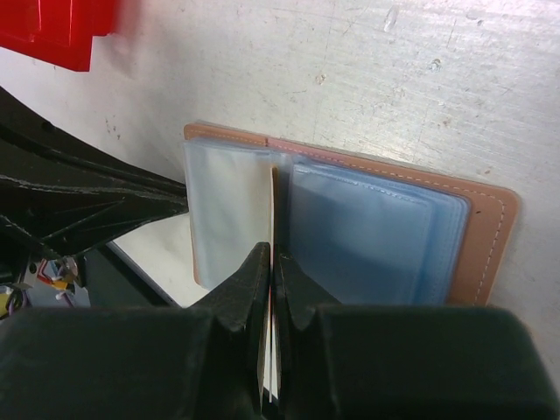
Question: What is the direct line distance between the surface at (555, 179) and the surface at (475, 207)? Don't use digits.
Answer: Two centimetres.

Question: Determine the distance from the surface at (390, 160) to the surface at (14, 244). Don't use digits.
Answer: Twenty centimetres.

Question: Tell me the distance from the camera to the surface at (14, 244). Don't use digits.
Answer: Nineteen centimetres.

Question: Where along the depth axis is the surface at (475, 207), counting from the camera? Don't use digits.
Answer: Eleven centimetres.

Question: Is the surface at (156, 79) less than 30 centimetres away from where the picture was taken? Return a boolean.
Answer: True

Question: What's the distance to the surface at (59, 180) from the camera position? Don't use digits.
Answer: Sixteen centimetres.

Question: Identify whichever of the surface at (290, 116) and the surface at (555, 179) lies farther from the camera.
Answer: The surface at (290, 116).

